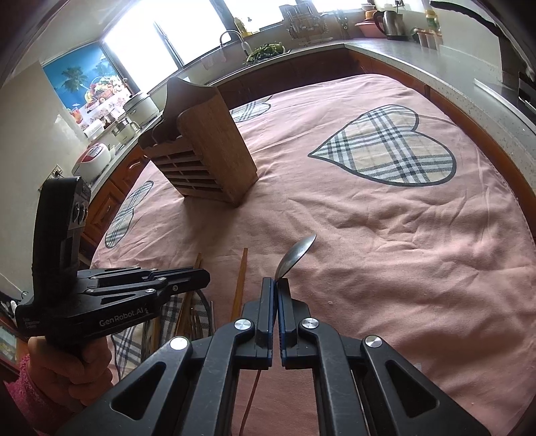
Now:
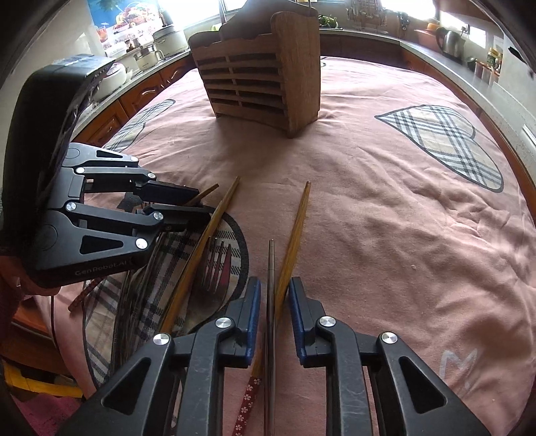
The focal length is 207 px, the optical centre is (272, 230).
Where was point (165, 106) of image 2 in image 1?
[147, 189]
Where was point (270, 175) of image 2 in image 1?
[220, 249]
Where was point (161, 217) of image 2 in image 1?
moved
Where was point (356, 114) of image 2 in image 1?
[291, 159]
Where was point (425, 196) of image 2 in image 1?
[351, 227]
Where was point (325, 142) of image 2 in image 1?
[260, 204]
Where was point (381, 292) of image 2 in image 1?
hidden
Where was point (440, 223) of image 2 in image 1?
[362, 252]
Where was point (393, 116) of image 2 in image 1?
[327, 146]
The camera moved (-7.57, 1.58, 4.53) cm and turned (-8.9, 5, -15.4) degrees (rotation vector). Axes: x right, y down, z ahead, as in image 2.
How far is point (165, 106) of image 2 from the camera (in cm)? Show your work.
Match in image 1: (147, 189)
Lens distortion: too large to triangulate
Depth ≈ 35.1 cm
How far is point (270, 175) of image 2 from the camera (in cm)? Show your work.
Match in image 1: (220, 249)
Lens distortion: small
Without the rotation = (220, 249) rotated by (8.9, -5, 15.4) degrees = (201, 200)
Shift in x = 201 - 270 = -69 px
Pixels from centre = 201 - 272 = -71 px
Depth = (focal length · move right - pixels from centre · move ahead) / shift = (207 · (-7.57) - (-71) · 4.53) / (-69) = (-1566.99 - (-321.63)) / (-69) = -1245.36 / (-69) = 18.0 cm
